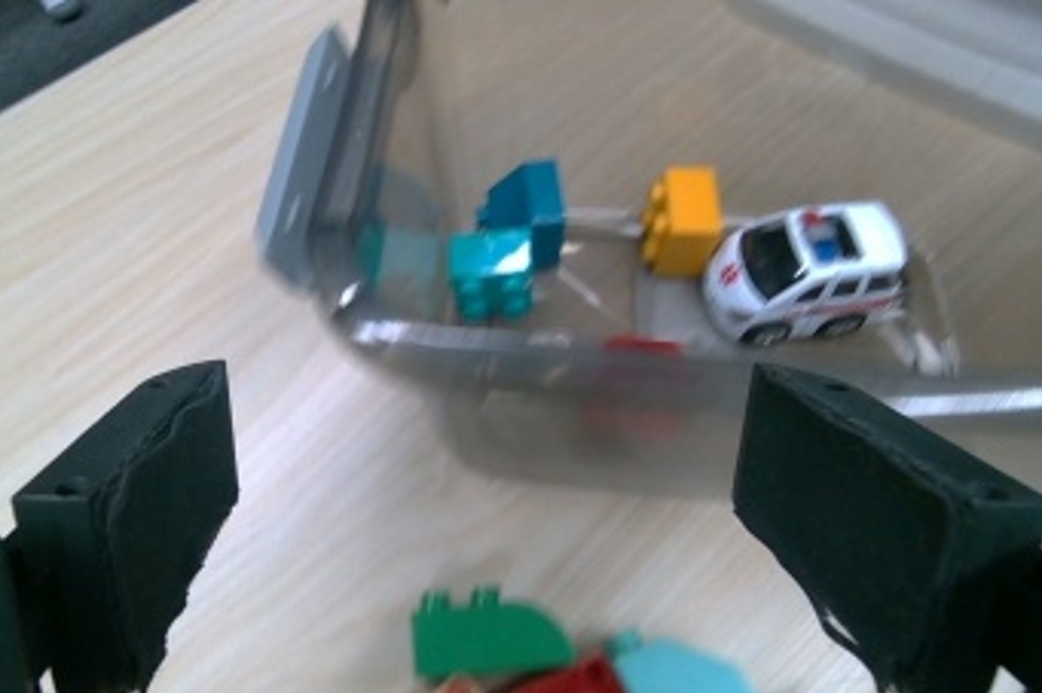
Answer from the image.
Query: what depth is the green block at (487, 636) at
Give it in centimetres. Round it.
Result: 20 centimetres
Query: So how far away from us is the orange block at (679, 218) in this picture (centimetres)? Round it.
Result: 25 centimetres
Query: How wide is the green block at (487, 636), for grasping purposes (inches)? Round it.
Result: 1 inch
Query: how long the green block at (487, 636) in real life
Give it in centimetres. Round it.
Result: 4 centimetres
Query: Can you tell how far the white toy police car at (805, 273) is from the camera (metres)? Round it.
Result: 0.23 metres
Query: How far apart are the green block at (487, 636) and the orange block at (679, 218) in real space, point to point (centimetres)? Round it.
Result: 17 centimetres
